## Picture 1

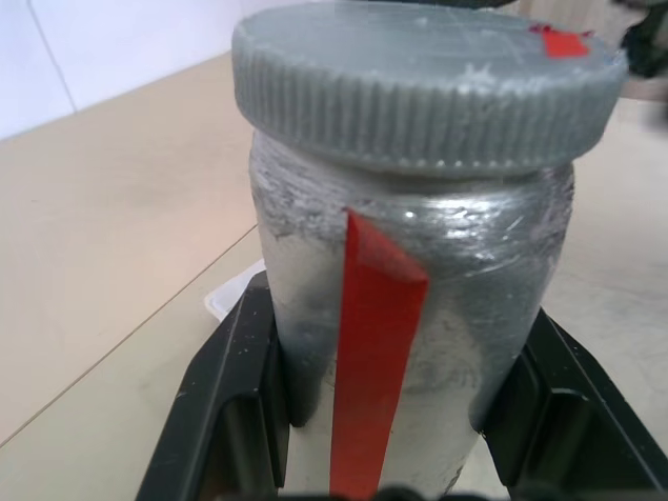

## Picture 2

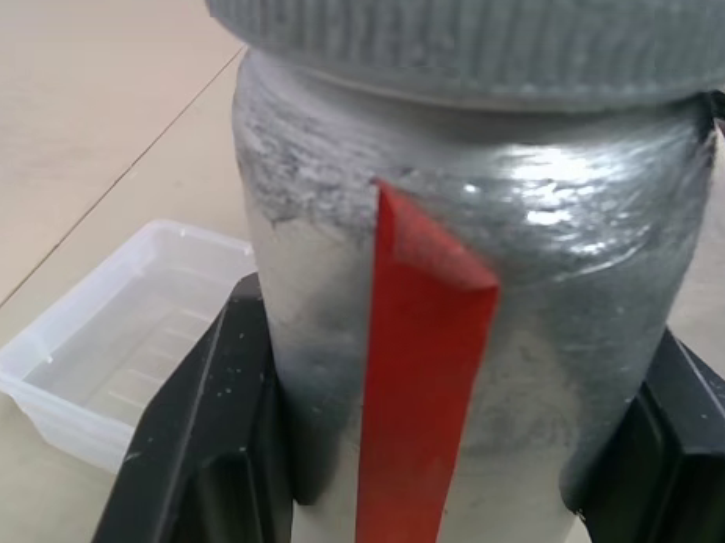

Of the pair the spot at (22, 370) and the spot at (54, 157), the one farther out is the spot at (54, 157).
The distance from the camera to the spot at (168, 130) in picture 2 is 17.6 in.
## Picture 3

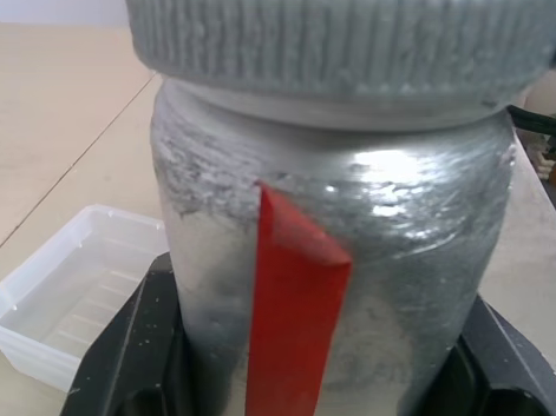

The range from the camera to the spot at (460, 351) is 2.6 in.
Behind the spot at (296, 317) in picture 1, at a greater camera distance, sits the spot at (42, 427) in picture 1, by 6.8 in.
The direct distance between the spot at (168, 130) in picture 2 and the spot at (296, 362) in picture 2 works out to 16.7 in.
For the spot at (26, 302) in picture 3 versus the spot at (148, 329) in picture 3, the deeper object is the spot at (26, 302) in picture 3.
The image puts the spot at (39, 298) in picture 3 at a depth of 9.9 in.
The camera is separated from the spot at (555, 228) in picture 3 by 13.6 in.
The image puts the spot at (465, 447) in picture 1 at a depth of 3.0 in.
